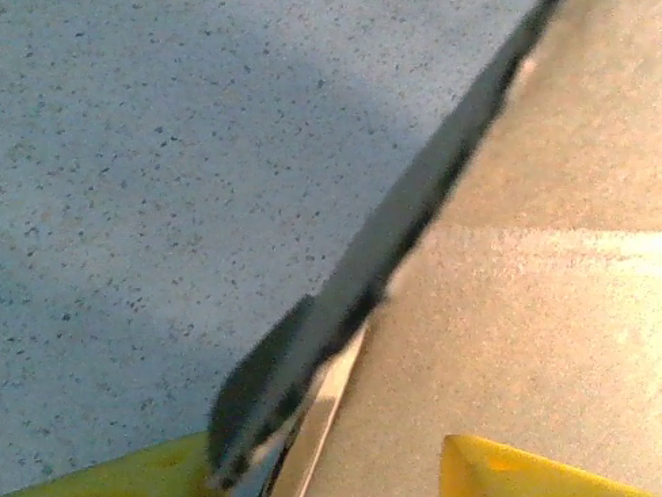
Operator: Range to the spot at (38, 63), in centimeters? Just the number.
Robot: 27
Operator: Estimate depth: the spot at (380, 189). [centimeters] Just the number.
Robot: 32
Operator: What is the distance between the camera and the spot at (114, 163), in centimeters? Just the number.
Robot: 27
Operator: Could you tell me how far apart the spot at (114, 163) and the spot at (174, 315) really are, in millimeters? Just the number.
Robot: 84
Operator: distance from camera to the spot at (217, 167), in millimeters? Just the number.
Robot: 287
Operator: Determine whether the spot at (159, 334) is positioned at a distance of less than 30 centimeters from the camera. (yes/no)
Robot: Yes.
